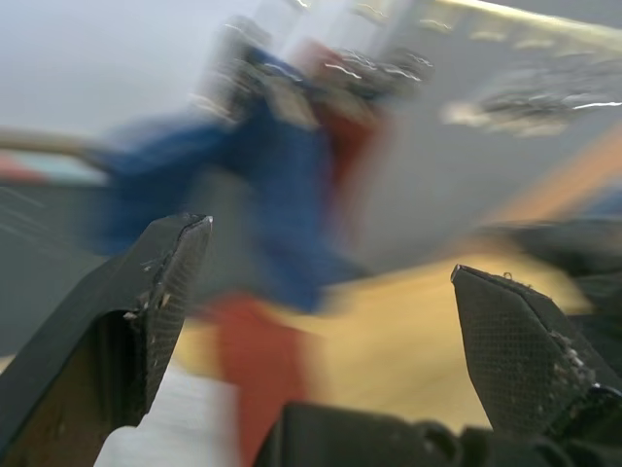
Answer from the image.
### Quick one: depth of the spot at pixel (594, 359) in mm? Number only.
61

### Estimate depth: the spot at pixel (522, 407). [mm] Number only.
70

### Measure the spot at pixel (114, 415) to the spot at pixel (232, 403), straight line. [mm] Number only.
238

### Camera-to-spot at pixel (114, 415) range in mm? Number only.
63

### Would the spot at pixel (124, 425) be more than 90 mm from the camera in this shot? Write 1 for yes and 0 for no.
0

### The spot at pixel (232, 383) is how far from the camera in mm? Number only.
291

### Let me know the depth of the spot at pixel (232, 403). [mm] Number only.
281

